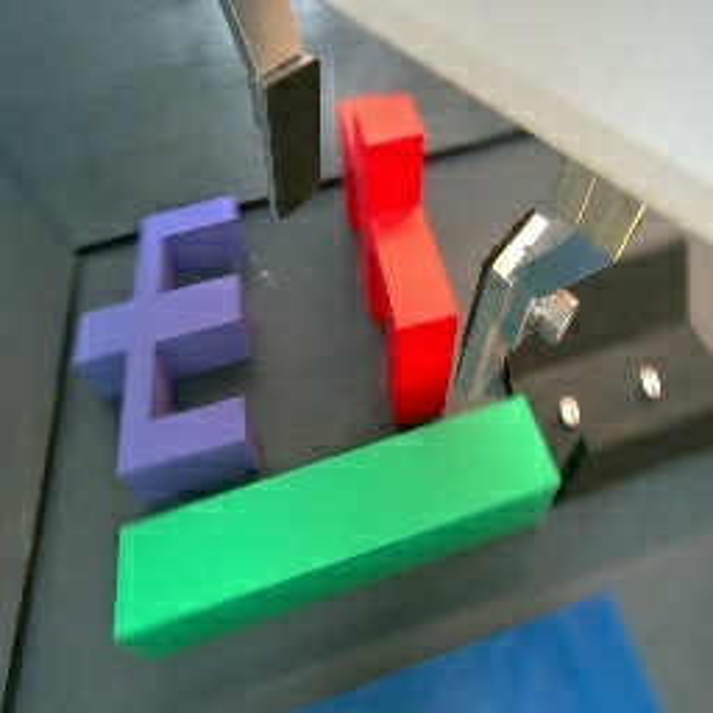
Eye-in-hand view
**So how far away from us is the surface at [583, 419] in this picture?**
Looks like 9.5 inches.

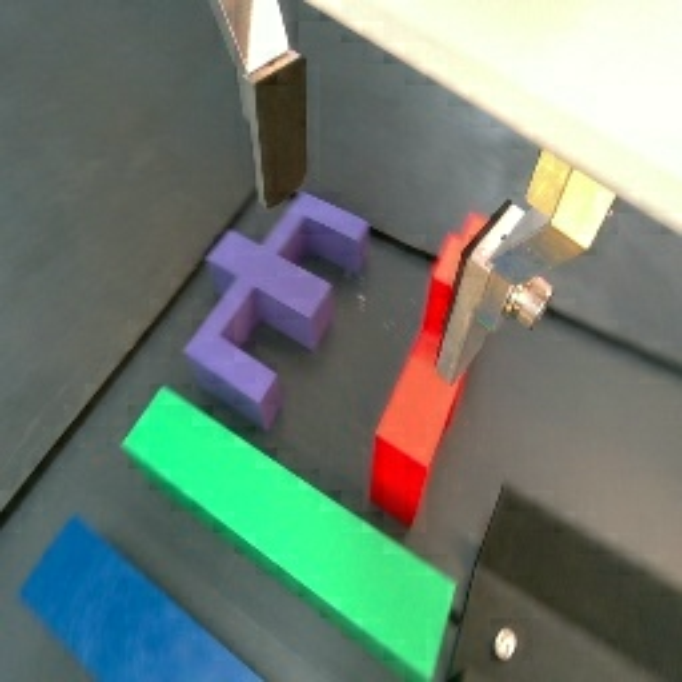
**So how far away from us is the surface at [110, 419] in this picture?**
Looks like 11.9 inches.

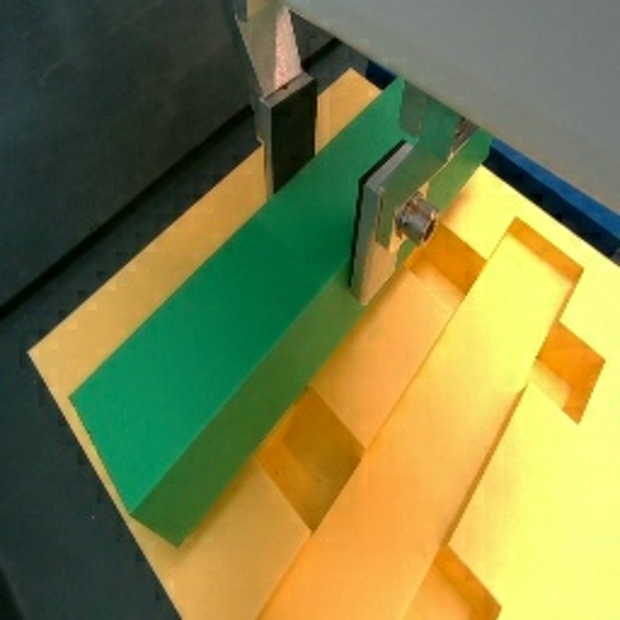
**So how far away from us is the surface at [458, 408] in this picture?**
Looks like 6.8 inches.

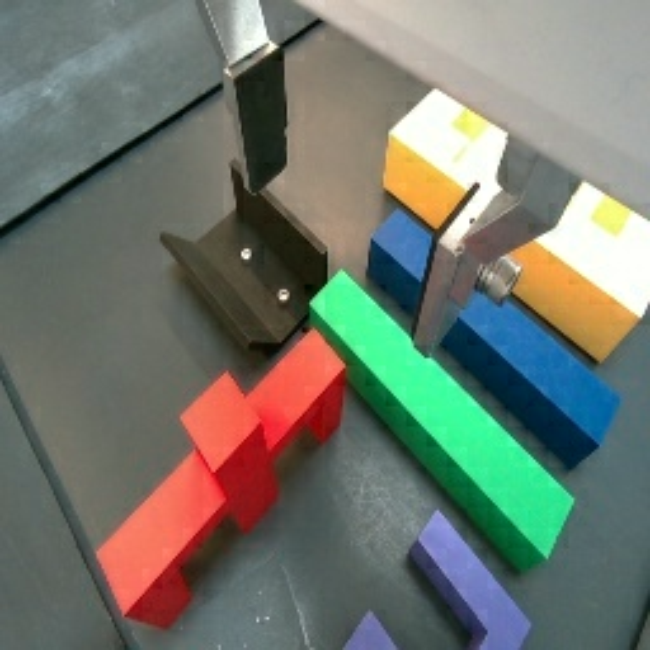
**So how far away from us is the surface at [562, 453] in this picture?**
Looks like 11.3 inches.

